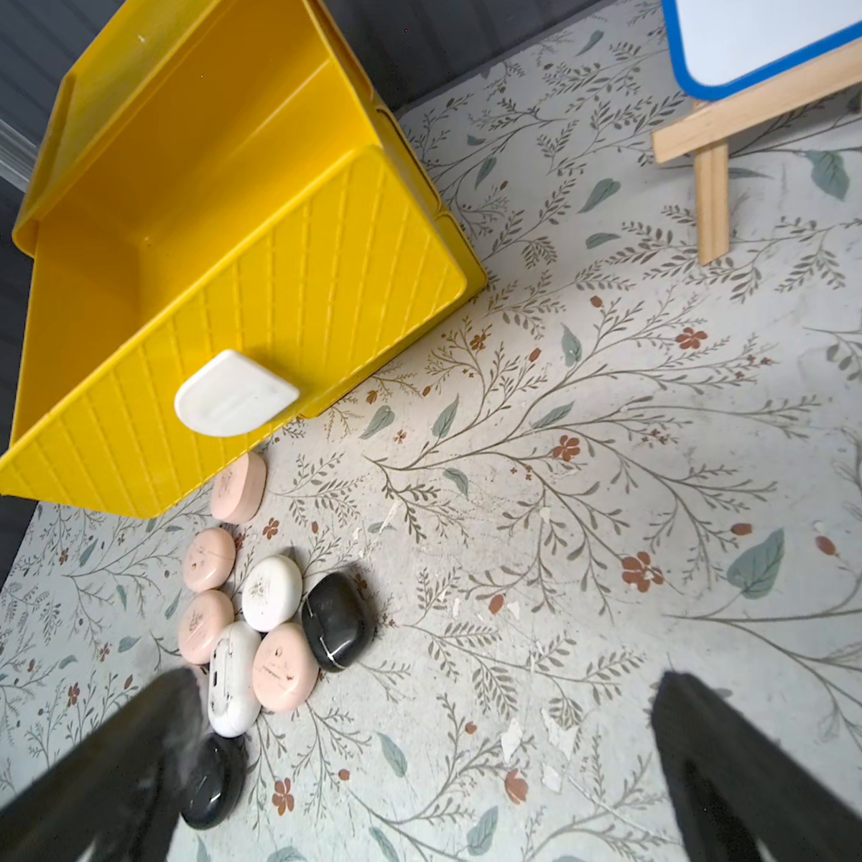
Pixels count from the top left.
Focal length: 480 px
1. Which way should I jog the tool to line it up with the pink case at pixel [210, 558], left or right?
Left
2. What is the projected distance from the fingertips to the pink case at pixel [210, 558] along the approach direction (inches)?
9.6 inches
